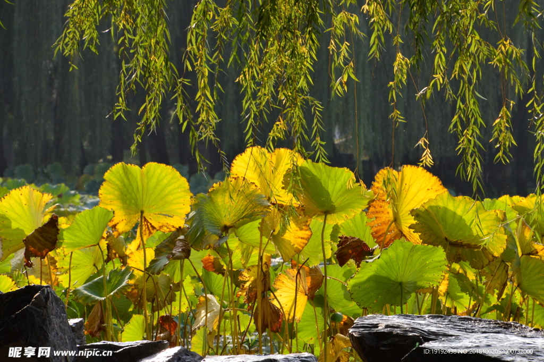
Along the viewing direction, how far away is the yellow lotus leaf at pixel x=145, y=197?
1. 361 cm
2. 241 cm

1.

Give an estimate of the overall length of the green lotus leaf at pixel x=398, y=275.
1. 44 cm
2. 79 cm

1.

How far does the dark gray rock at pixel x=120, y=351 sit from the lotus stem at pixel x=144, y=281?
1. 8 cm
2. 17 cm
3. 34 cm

3.

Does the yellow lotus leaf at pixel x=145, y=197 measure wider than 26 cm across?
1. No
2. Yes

2.

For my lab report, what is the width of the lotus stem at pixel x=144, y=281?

1 cm.

